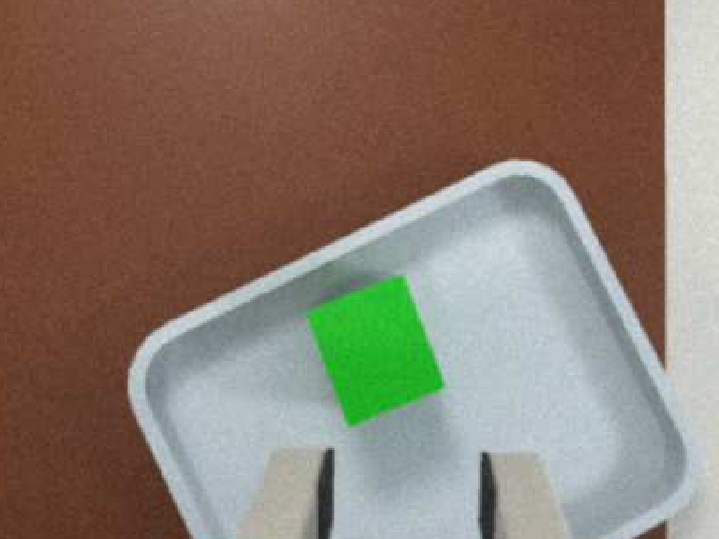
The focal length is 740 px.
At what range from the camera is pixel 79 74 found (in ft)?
0.85

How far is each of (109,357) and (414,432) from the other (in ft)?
0.35

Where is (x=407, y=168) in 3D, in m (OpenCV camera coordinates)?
(0.017, -0.036, 0.260)

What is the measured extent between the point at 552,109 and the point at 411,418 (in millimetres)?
121

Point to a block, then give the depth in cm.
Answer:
[375, 350], 21.9 cm

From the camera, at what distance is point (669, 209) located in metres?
0.26

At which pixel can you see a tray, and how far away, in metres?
[414,466], 0.254 metres

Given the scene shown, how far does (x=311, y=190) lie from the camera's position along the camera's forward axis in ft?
0.85

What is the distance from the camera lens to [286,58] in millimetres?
260

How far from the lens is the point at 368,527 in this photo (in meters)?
0.25

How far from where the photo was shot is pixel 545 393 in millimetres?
255

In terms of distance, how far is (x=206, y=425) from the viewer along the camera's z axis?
0.25 metres

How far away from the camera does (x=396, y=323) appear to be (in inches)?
8.64

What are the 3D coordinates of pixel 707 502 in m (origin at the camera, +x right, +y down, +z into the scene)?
(0.123, 0.082, 0.259)
